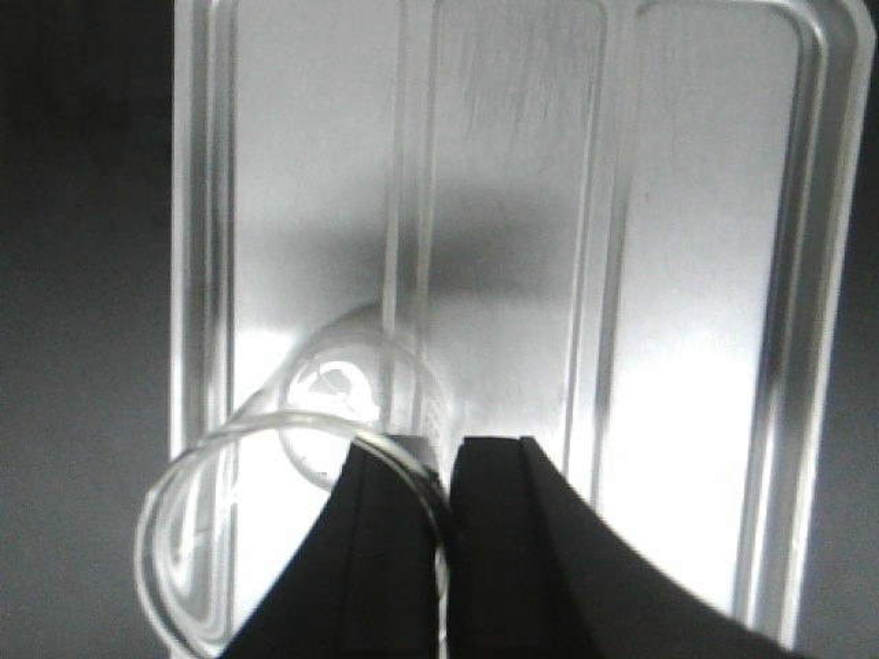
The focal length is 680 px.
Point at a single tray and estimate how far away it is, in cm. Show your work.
Pixel: (687, 275)
Endpoints: (173, 316), (833, 322)
Size in the image = sqrt((833 - 173)**2 + (322 - 316)**2) = 660 px
Real size ~ 15.1 cm
Distance = focal length * real size / size in the image = 680 * 15.1 / 660 = 15.6 cm
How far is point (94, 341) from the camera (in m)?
0.165
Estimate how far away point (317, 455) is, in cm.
16.1
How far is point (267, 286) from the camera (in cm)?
15.6
